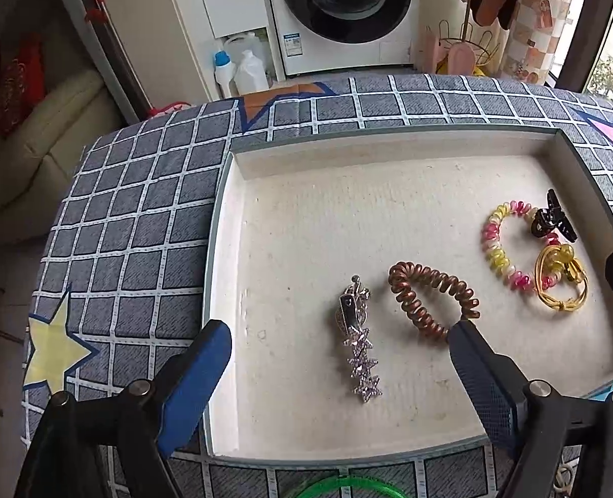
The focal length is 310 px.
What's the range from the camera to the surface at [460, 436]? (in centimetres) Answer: Approx. 13.0 centimetres
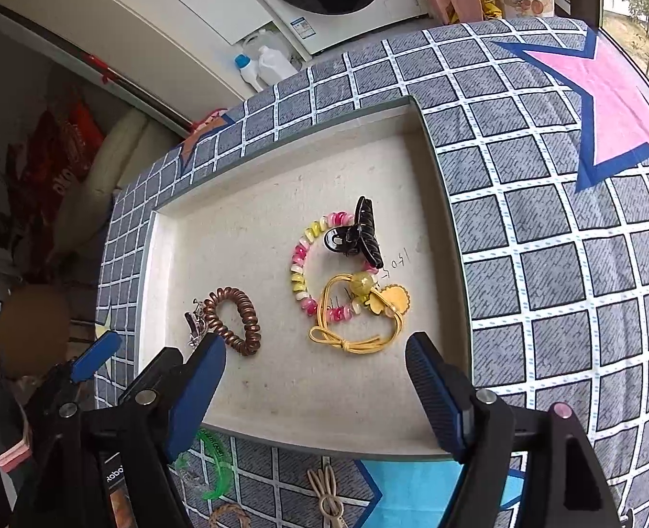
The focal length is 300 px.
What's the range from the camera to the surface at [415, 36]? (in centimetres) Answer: Approx. 21.2 centimetres
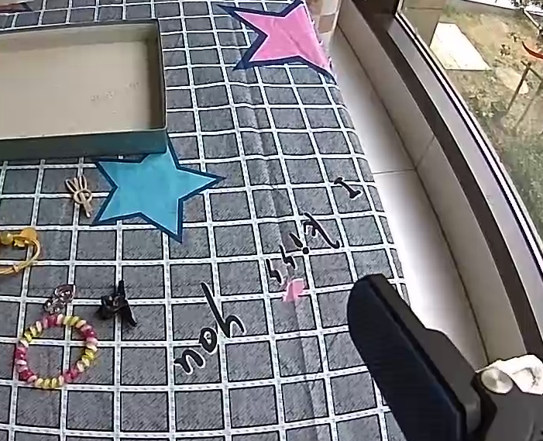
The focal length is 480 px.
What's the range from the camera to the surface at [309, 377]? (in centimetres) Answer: Approx. 39.1 centimetres
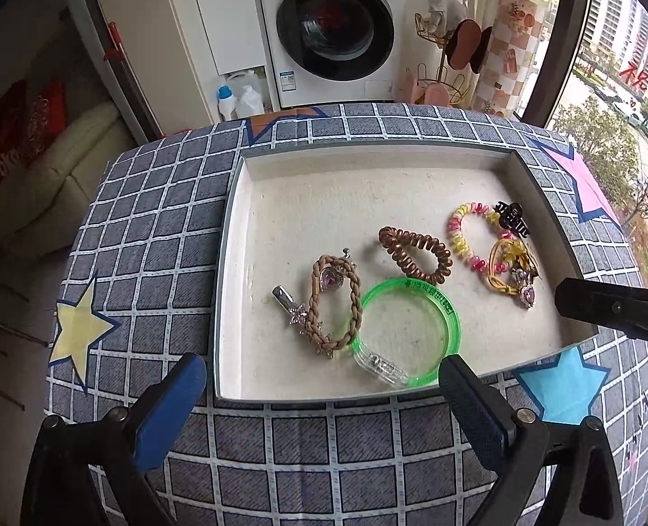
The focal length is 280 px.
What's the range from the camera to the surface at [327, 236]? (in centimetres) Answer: Approx. 23.0 centimetres
